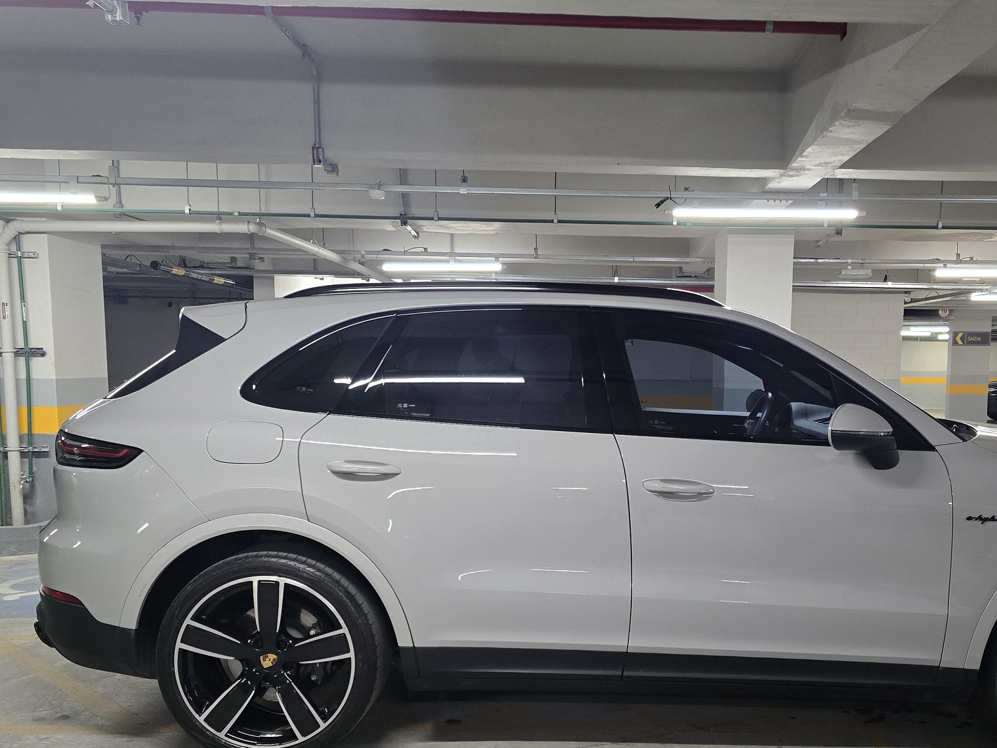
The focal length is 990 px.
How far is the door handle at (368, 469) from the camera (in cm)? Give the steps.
Endpoints: (327, 467), (400, 471)
Real span: about 24.5 cm
Span in pixels = sqrt((400 - 327)^2 + (471 - 467)^2) = 73 px
Distance = focal length * real span / span in pixels = 990 * 24.5 / 73 = 332.3 cm
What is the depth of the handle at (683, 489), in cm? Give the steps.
Endpoints: (643, 487), (714, 490)
Real span: about 24.2 cm
Span in pixels = sqrt((714 - 643)^2 + (490 - 487)^2) = 71 px
Distance = focal length * real span / span in pixels = 990 * 24.2 / 71 = 337.4 cm
